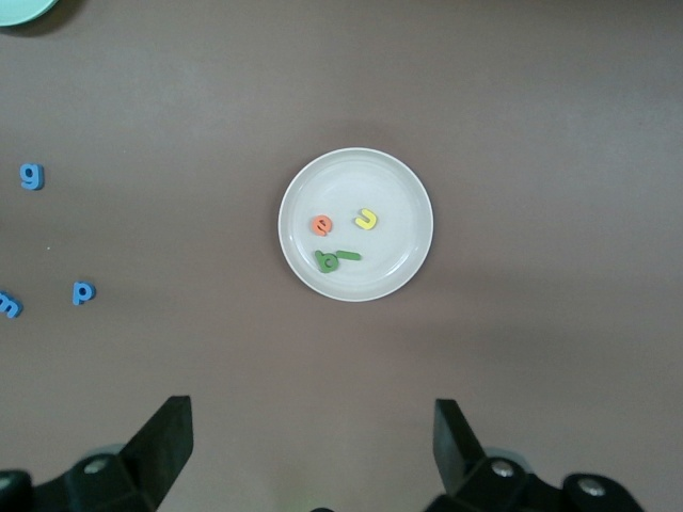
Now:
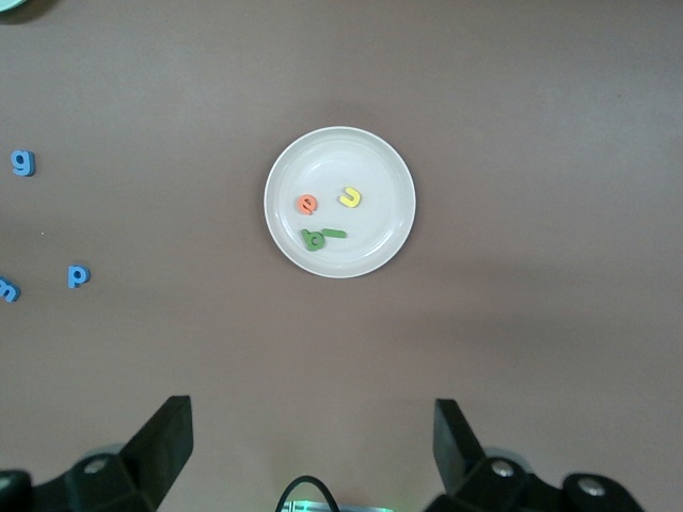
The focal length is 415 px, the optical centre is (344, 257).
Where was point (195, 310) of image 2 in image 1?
[203, 331]
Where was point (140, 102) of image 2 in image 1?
[154, 118]
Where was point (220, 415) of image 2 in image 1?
[225, 438]
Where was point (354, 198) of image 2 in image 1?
[370, 221]
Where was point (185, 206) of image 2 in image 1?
[196, 224]
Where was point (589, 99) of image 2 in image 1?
[610, 126]
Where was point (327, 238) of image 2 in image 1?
[341, 260]
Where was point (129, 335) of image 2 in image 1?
[134, 354]
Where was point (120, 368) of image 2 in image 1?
[123, 388]
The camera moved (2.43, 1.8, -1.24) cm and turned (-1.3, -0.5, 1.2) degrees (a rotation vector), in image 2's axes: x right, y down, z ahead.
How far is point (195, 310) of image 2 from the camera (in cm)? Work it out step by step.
In image 1: (203, 331)
Lens distortion: small
Corrected for the turn = (203, 331) rotated by (1.3, 0.5, -1.2) degrees = (209, 324)
Parallax in x = 209 − 195 = 14 px
Pixels from centre = 209 − 344 = -135 px
Depth = (focal length × move right − pixels from centre × move ahead) ÷ parallax = (415 × 2.43 − (-135) × (-1.24)) ÷ 14 = (1008.45 − 167.4) ÷ 14 = 841.05 ÷ 14 = 60.1 cm
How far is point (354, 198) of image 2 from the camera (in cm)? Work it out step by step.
In image 1: (370, 221)
Lens distortion: small
Corrected for the turn = (370, 221) rotated by (1.3, 0.5, -1.2) degrees = (373, 211)
Parallax in x = 373 − 354 = 19 px
Pixels from centre = 373 − 344 = 29 px
Depth = (focal length × move right − pixels from centre × move ahead) ÷ parallax = (415 × 2.43 − 29 × (-1.24)) ÷ 19 = (1008.45 − (-35.96)) ÷ 19 = 1044.41 ÷ 19 = 55.0 cm
